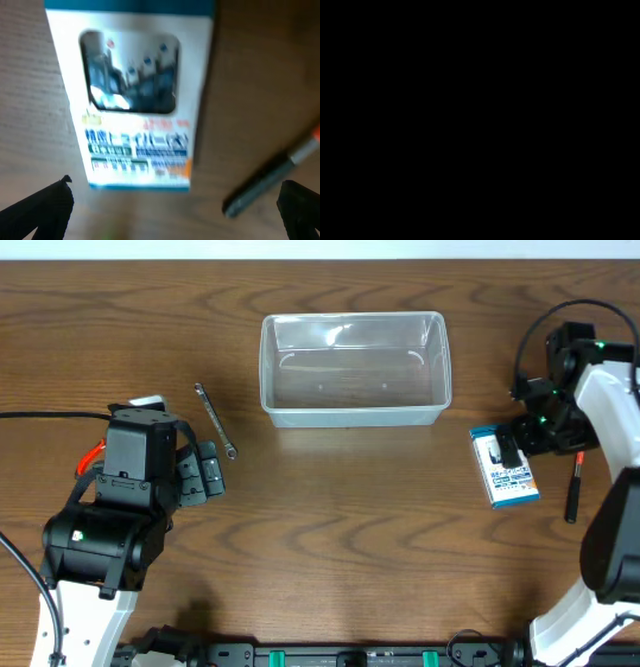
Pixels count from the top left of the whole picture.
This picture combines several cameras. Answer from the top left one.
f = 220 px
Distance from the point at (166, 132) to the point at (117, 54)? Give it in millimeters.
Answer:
54
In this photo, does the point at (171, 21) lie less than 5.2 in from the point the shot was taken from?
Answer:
yes
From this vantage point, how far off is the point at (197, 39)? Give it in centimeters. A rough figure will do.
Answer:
11
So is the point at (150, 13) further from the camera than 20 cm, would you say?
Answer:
no
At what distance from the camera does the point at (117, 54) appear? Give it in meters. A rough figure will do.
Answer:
0.11
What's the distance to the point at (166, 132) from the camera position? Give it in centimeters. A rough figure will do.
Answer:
14
